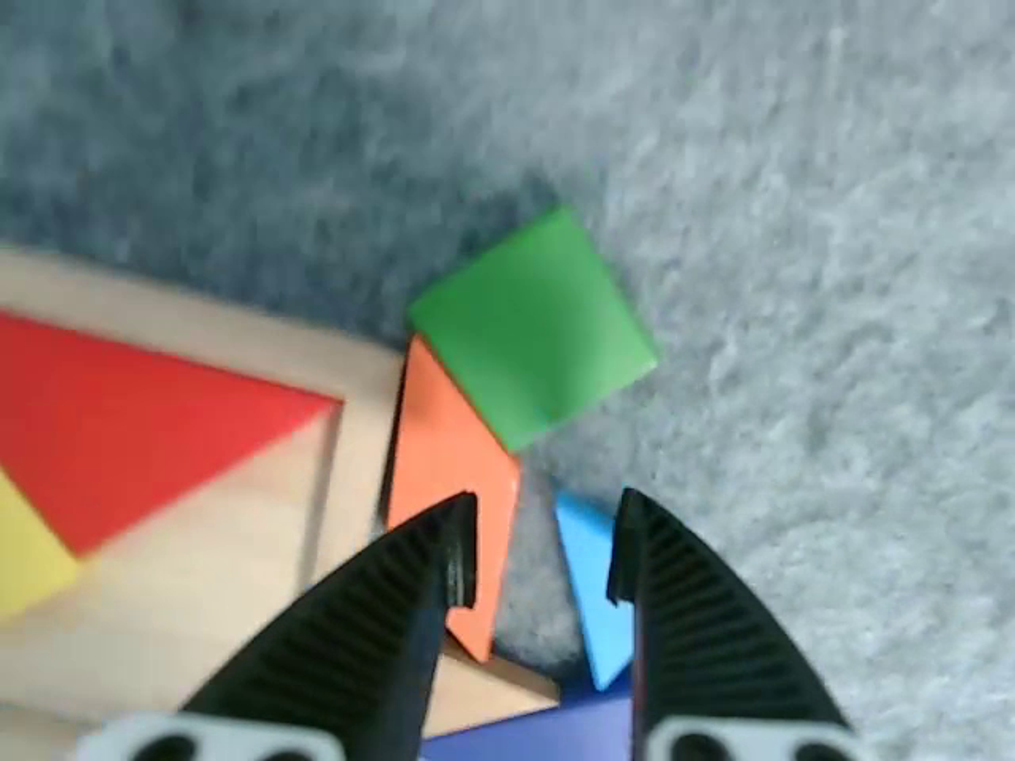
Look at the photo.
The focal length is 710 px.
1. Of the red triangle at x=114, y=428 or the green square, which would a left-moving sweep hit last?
the red triangle
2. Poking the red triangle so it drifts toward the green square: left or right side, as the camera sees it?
left
